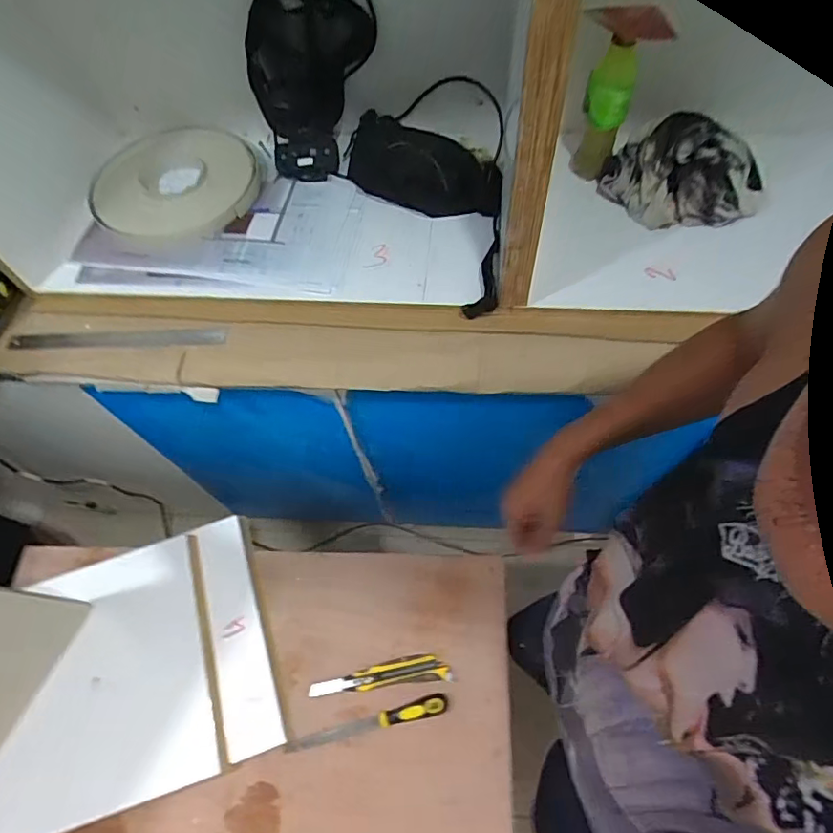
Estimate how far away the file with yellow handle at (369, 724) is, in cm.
81.4
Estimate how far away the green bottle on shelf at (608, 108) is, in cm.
75.9
